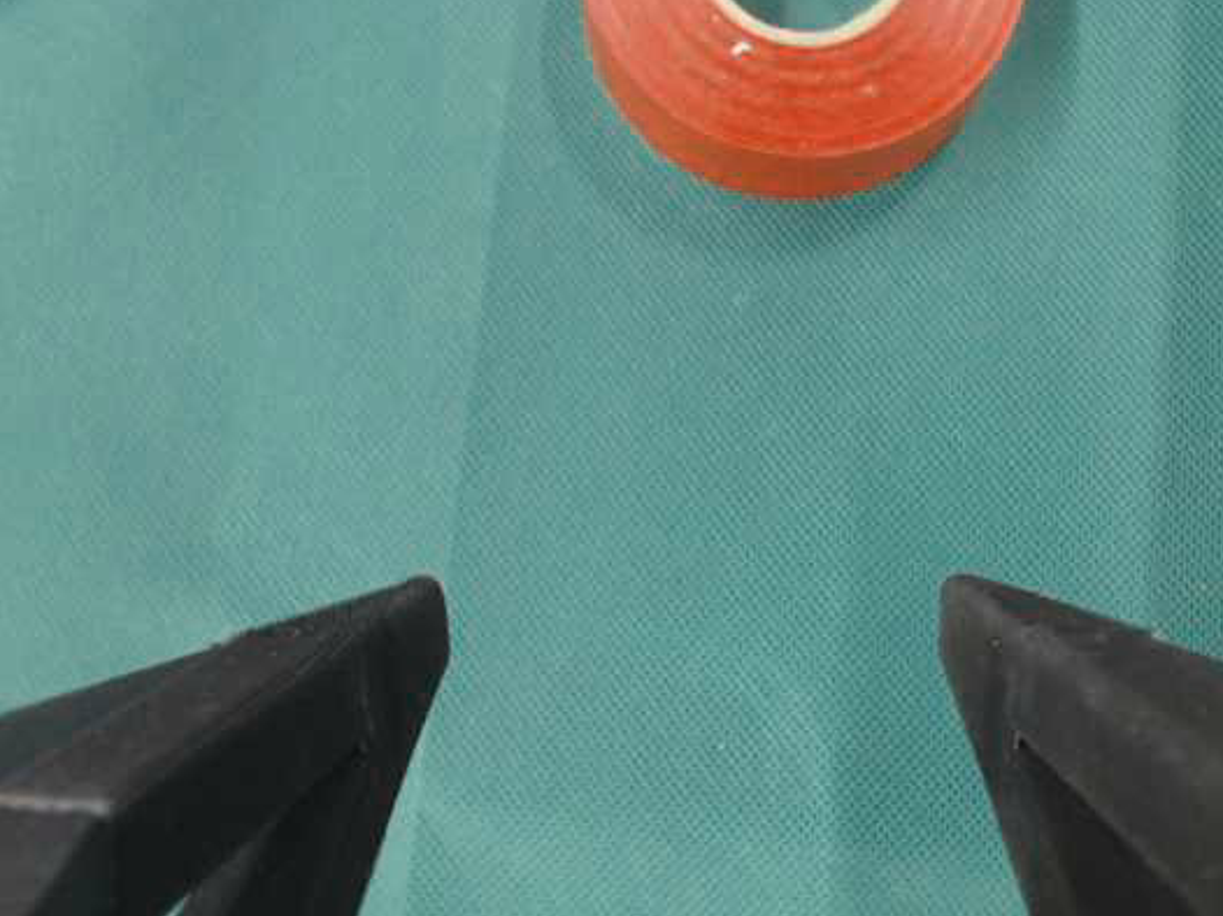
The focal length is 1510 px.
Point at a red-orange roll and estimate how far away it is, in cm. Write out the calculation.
Position in the image: (800, 68)
Opposite edges: (608, 92), (975, 92)
Apparent size = 975 - 608 = 367 px
Real size ≈ 6.1 cm
Distance = focal length * real size / apparent size = 1510 * 6.1 / 367 = 25.1 cm
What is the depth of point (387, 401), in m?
0.253
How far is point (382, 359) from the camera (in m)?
0.254
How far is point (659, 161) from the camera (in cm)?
26.0
